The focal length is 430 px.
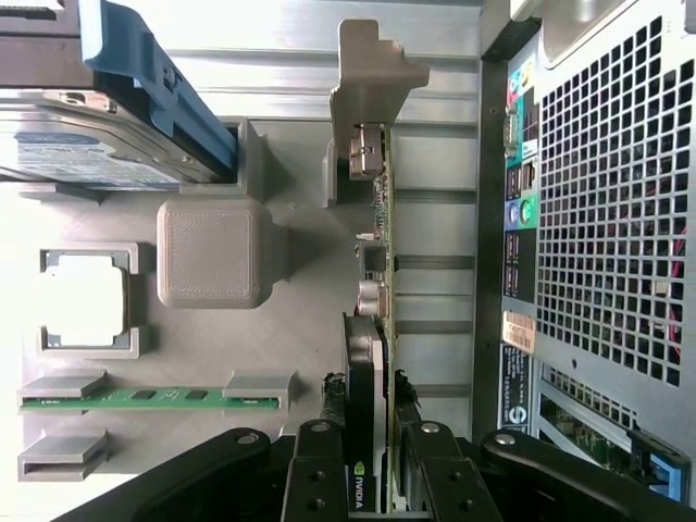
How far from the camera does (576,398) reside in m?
0.181

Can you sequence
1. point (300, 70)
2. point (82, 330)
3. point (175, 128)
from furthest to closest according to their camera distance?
point (300, 70) > point (82, 330) > point (175, 128)

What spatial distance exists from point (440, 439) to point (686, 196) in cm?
9.7

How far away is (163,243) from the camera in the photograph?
113mm

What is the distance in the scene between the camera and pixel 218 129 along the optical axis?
0.186m

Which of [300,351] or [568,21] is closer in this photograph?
[568,21]

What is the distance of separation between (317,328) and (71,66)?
183 mm

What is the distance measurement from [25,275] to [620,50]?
311 mm

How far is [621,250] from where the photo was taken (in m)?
0.148

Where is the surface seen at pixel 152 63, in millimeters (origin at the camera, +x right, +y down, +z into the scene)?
(-50, -52, 108)

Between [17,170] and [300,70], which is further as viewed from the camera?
[300,70]

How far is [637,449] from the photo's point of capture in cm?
13.3

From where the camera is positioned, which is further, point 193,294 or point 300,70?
point 300,70

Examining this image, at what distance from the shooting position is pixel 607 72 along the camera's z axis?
155 mm

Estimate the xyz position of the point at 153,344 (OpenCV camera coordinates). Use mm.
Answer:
(-113, 46, 250)

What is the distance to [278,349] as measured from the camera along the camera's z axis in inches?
10.00

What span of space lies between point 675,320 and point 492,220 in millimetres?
129

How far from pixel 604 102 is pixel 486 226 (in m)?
0.095

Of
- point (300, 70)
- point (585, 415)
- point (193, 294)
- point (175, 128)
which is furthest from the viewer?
point (300, 70)

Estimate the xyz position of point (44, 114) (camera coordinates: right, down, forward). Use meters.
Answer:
(-0.079, -0.040, 0.111)

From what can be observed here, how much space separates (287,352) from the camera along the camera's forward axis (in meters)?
0.254

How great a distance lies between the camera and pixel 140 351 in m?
0.241

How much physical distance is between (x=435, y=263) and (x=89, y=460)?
0.741ft
